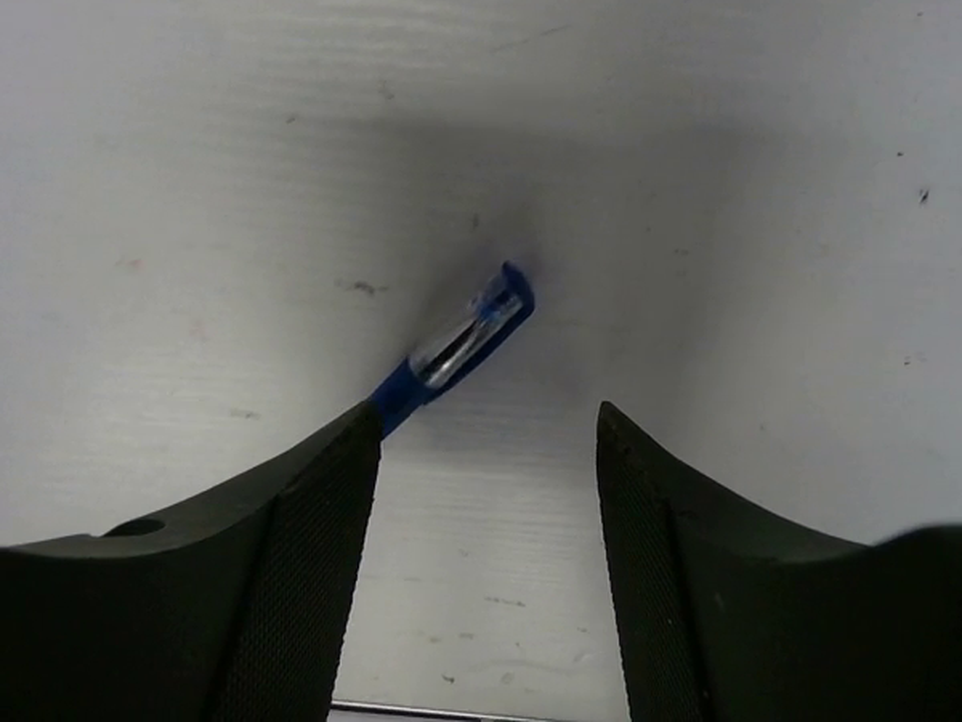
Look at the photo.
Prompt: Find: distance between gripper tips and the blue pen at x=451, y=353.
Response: 18 millimeters

